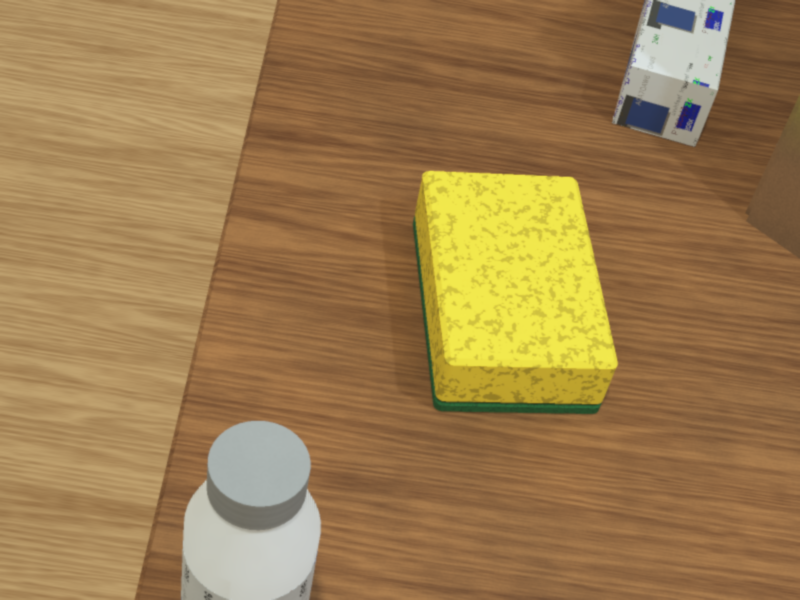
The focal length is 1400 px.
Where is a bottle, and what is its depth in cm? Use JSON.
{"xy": [252, 519], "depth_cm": 40.6}
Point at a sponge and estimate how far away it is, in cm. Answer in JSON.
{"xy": [510, 295], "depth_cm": 57.2}
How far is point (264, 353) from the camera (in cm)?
57.8
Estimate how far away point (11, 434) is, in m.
1.33
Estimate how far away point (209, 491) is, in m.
0.41
